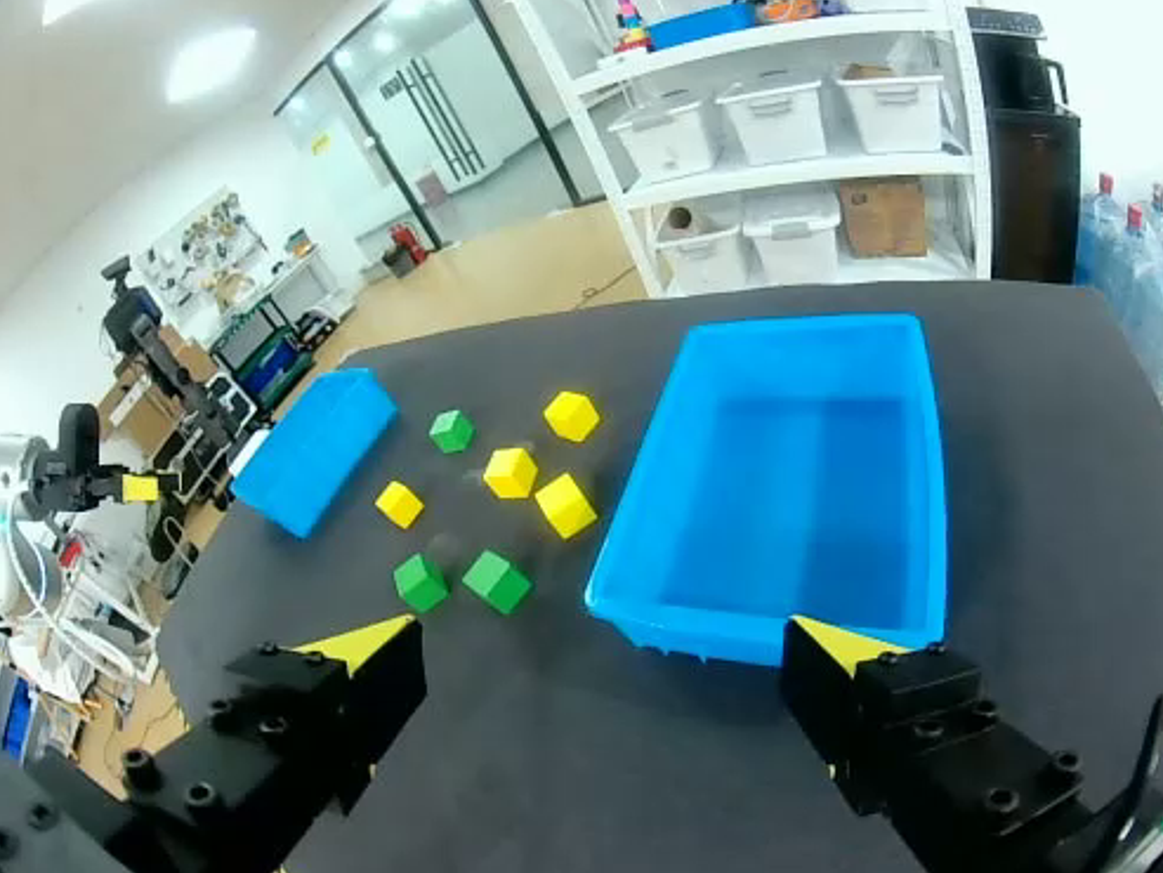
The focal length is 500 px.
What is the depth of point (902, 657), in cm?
7.5
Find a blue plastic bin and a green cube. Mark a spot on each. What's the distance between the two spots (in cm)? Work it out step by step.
Blue plastic bin: pixel (324, 437), depth ≈ 51.9 cm
Green cube: pixel (491, 579), depth ≈ 33.3 cm
Difference in the image plane ≈ 28.4 cm
Depth difference = 51.9 - 33.3 = 18.6 cm
Straight-line distance = √(difference in the image plane² + depth difference²) = √(28.4² + 18.6²) = 33.9 cm
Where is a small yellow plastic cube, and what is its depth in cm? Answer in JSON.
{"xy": [569, 414], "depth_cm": 42.7}
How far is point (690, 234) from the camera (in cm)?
146.5
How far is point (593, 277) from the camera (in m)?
2.392
